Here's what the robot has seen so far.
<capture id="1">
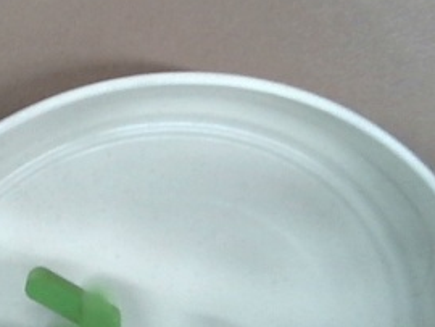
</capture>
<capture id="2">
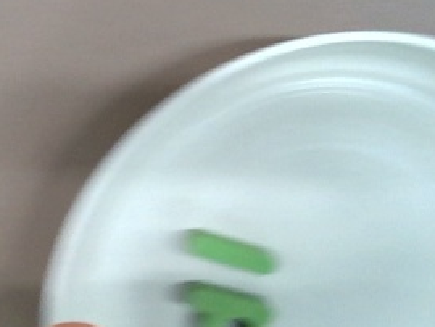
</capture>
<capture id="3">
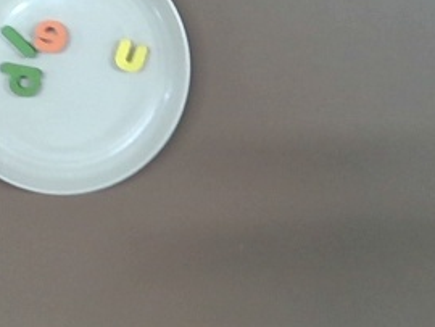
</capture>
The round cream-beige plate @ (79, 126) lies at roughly 50.2 centimeters from the camera.
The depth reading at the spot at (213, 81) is 52.0 centimeters.
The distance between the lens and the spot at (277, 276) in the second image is 23.7 centimeters.
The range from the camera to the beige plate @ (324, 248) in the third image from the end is 20.4 centimeters.
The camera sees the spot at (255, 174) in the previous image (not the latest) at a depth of 22.4 centimeters.
